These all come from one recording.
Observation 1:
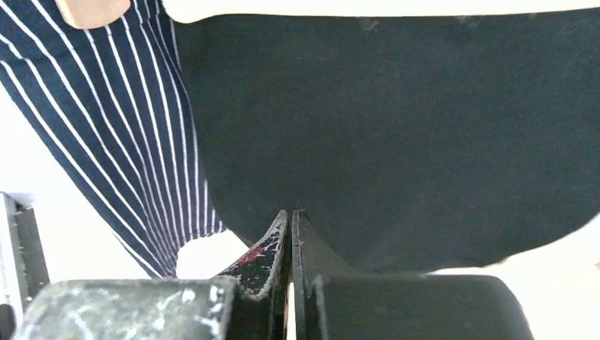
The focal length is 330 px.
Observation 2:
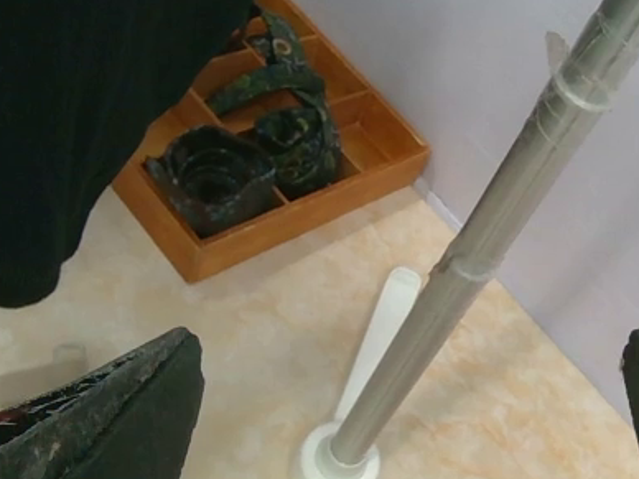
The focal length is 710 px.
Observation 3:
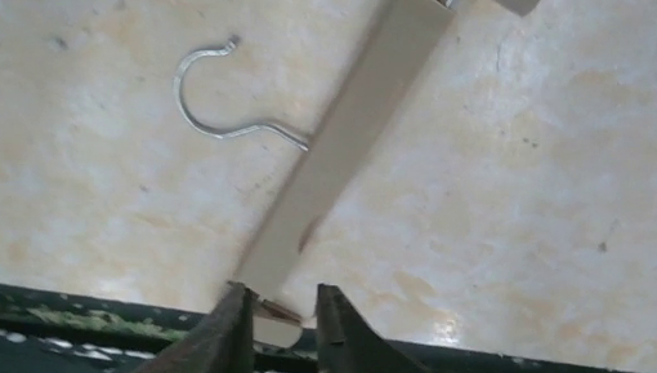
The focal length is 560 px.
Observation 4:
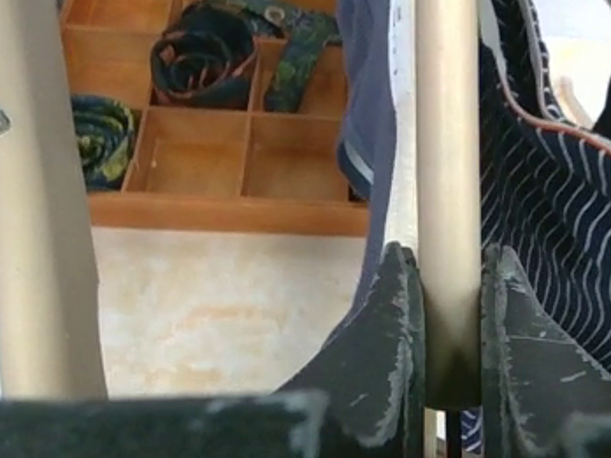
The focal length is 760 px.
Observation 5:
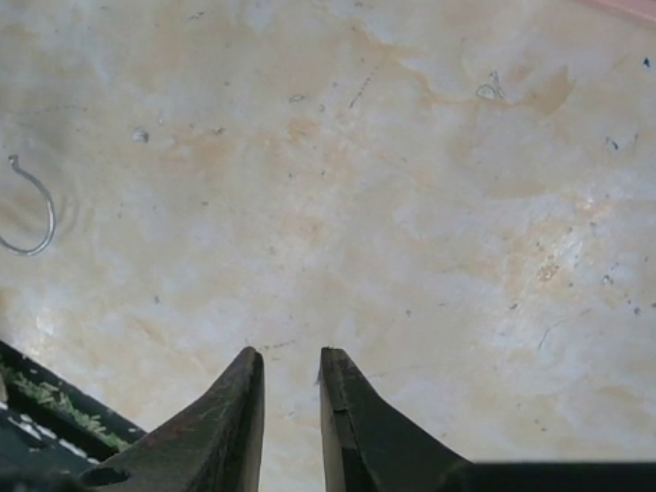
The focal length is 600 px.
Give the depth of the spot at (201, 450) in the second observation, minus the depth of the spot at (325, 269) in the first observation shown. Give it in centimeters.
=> 41.4 centimeters
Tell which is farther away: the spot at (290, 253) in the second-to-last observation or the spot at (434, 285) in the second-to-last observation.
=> the spot at (290, 253) in the second-to-last observation
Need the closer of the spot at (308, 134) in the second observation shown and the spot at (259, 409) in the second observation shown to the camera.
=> the spot at (259, 409) in the second observation shown
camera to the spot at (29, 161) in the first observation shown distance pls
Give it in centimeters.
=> ~55.6 centimeters
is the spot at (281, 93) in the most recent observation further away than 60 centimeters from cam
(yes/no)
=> no
